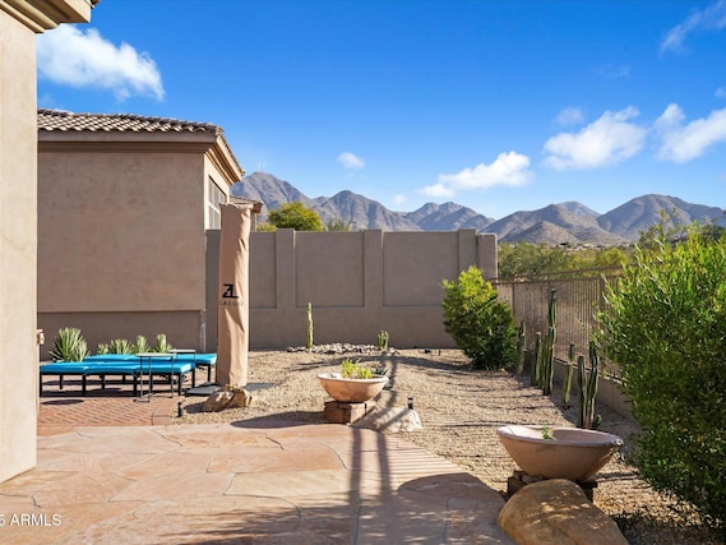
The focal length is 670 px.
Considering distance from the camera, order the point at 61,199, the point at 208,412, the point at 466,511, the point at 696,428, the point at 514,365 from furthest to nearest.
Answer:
the point at 61,199
the point at 514,365
the point at 208,412
the point at 466,511
the point at 696,428

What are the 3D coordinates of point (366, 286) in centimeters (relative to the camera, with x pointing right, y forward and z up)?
(11, 1896, -40)

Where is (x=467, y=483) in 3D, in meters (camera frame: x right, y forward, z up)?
(0.90, 5.74, -1.81)

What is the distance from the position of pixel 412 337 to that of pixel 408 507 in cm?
1402

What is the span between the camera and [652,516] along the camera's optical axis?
4.94 metres

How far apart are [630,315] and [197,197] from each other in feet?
45.7

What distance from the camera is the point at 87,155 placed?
16891 mm

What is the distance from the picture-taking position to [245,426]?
810cm

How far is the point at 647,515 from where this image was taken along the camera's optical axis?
4.97 meters

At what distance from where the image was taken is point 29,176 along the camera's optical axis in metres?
6.01

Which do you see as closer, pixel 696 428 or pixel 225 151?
pixel 696 428

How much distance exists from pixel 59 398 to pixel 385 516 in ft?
24.2

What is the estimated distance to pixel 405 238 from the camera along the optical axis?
19.2m

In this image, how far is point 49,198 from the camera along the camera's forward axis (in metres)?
16.8

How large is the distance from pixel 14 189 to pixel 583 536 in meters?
5.21

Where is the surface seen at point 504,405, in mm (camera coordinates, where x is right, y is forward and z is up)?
(2144, 10072, -2008)

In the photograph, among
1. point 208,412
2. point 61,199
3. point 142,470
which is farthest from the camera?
point 61,199

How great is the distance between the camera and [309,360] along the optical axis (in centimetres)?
1523

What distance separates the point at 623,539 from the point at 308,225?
158 feet

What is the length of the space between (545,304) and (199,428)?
7465 millimetres

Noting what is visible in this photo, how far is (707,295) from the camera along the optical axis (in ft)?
13.9

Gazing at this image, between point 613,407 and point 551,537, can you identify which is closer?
point 551,537

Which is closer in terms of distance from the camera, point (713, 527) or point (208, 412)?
point (713, 527)
